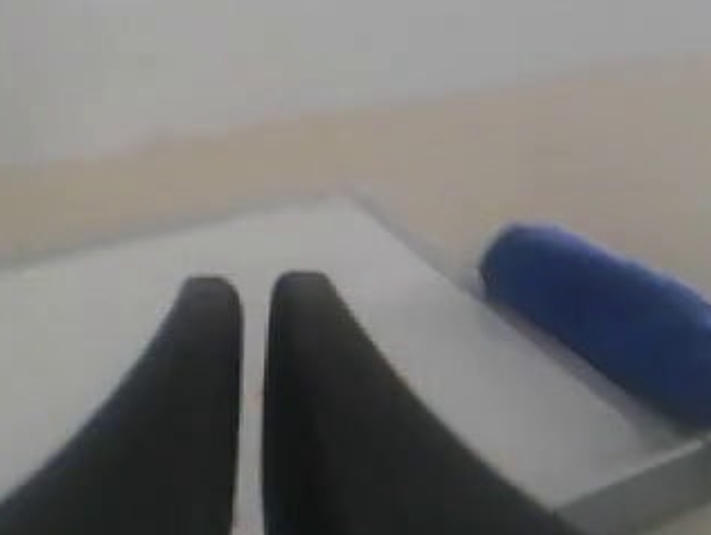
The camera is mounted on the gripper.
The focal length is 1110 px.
Q1. Who is nearer to the camera, the surface at x=64, y=488 or the blue cloth near x=633, y=321? Use a full sentence.
A1. Comparing the surface at x=64, y=488 with the blue cloth near x=633, y=321, the nearer to the camera is the surface at x=64, y=488.

Q2. Who is nearer to the camera, the surface at x=12, y=197 or the surface at x=145, y=506? Use a full sentence.
A2. Comparing the surface at x=12, y=197 with the surface at x=145, y=506, the nearer to the camera is the surface at x=145, y=506.

Q3. Who is nearer to the camera, the surface at x=19, y=323 or the surface at x=174, y=235? Use a full sentence.
A3. Comparing the surface at x=19, y=323 with the surface at x=174, y=235, the nearer to the camera is the surface at x=19, y=323.

Q4. Who is nearer to the camera, the surface at x=685, y=522 or the surface at x=355, y=281? Use a full sentence.
A4. Comparing the surface at x=685, y=522 with the surface at x=355, y=281, the nearer to the camera is the surface at x=685, y=522.

Q5. how far away is the blue cloth near x=633, y=321 from the surface at x=19, y=323
In centimetres, please. Use a full sentence.
A5. distance from the surface at x=19, y=323 to the blue cloth near x=633, y=321 is roughly 32 centimeters

Q6. What is the direct line distance between the surface at x=64, y=488 and the surface at x=174, y=235, in centimetres? Use a full sentence.
A6. The distance of the surface at x=64, y=488 from the surface at x=174, y=235 is about 61 centimeters.

